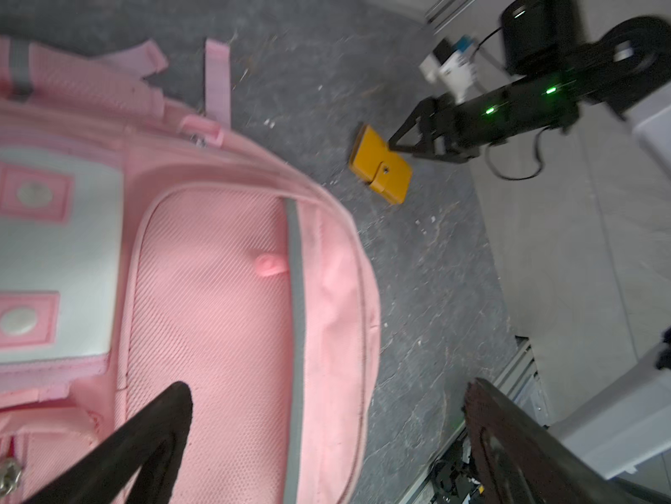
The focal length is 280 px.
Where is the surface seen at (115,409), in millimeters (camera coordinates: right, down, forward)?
(-127, 85, 163)

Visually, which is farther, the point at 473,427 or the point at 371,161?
the point at 371,161

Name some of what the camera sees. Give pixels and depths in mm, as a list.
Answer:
- student bag (211,305): 200 mm

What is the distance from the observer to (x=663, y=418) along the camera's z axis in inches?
11.01

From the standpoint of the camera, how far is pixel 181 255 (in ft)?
0.62

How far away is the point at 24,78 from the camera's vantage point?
0.579ft

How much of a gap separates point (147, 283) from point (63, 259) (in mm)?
42

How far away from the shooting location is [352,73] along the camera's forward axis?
0.44m

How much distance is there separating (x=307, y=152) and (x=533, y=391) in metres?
0.70

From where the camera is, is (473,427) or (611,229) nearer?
(473,427)

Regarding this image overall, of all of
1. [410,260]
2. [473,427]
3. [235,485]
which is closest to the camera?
[473,427]

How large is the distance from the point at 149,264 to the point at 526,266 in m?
0.72

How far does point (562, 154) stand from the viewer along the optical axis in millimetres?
549

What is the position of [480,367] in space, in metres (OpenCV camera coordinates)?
(0.276, 0.204, 0.552)

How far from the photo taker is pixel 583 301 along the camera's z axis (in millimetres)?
584

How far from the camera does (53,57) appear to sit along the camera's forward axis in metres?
0.19

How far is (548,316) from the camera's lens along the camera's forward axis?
25.18 inches

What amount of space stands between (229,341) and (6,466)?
111 mm
